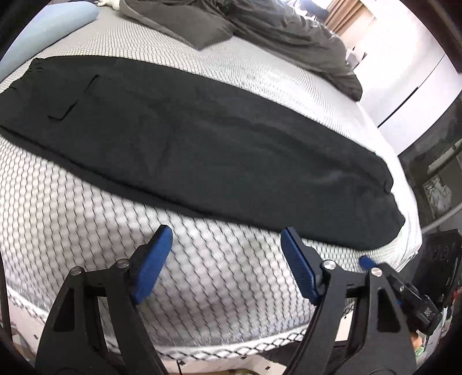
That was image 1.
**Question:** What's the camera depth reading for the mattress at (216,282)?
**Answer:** 6.8in.

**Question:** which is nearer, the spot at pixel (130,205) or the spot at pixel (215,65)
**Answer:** The spot at pixel (130,205).

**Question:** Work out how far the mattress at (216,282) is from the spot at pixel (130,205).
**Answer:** 5.0in.

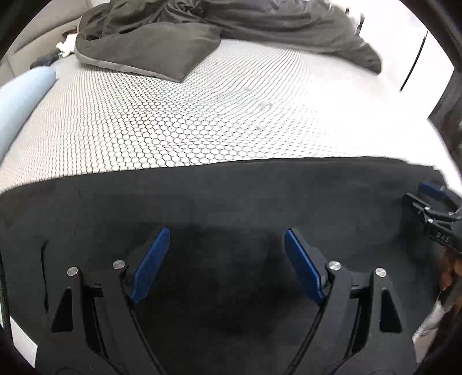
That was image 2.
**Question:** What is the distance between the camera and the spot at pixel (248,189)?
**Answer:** 8.0in.

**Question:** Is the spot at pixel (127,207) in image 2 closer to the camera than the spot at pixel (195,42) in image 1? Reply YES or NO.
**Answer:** YES.

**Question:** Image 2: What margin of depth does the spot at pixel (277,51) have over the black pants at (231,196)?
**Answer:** 14.2in.

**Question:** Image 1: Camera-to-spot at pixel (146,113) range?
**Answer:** 9.2in.

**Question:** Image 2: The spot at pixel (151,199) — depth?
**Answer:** 7.4in.

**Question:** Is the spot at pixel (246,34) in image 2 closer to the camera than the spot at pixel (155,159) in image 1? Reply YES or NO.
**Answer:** NO.

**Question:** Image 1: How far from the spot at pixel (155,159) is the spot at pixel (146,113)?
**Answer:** 3.4in.

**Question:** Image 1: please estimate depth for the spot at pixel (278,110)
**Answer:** 15.3in.

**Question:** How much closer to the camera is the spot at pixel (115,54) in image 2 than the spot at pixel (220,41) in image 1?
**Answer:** 8.0in.

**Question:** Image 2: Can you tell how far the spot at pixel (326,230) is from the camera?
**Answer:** 7.1in.

